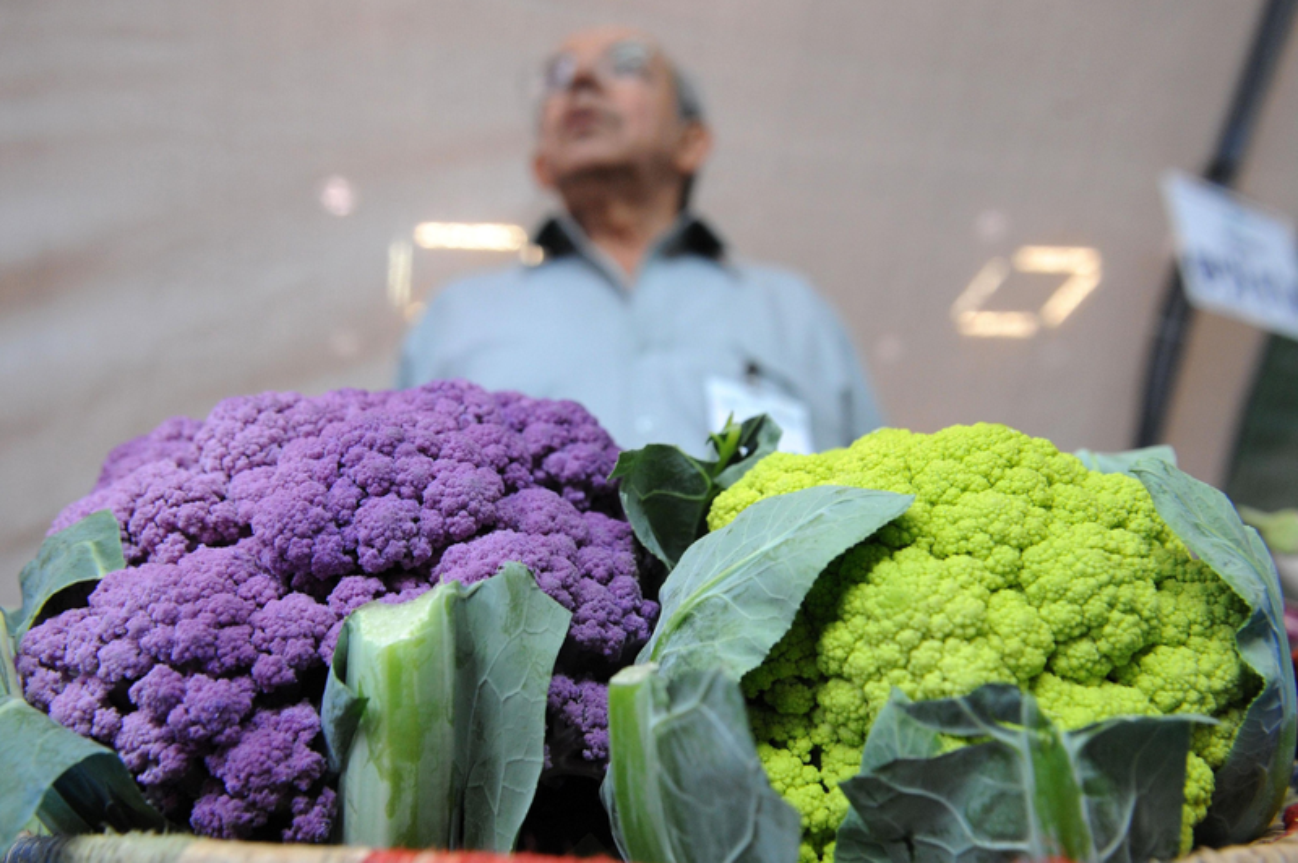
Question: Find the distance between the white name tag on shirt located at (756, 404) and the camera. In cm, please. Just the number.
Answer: 74.9

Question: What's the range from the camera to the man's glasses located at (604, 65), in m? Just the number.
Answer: 0.881

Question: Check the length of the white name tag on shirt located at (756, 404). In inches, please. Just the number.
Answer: 3.5

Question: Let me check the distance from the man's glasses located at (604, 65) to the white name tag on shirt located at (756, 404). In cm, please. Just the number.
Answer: 36.7

